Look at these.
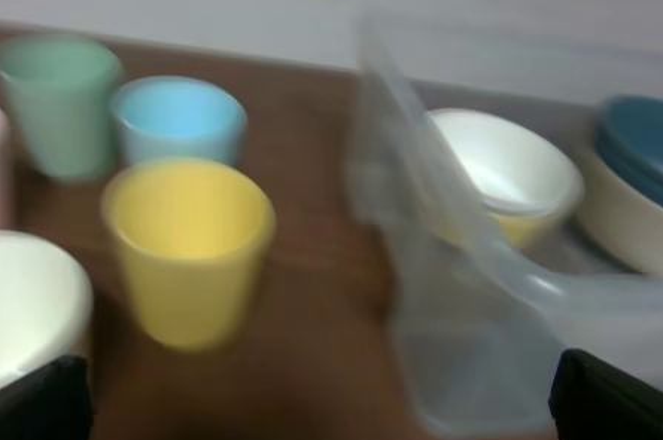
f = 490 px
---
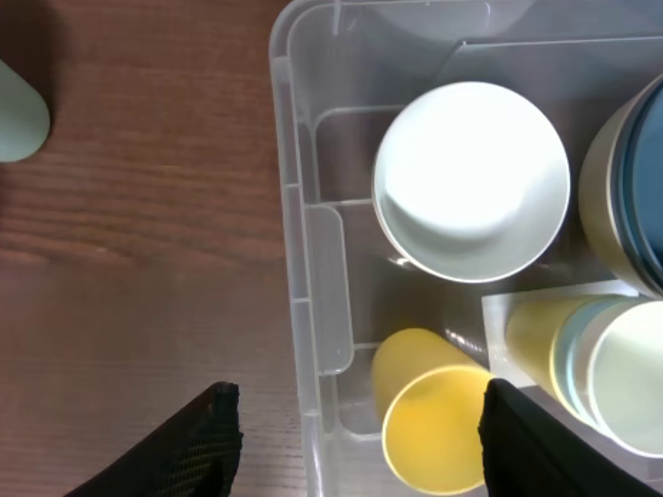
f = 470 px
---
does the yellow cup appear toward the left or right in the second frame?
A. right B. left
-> A. right
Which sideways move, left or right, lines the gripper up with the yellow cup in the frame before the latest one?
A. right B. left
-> B. left
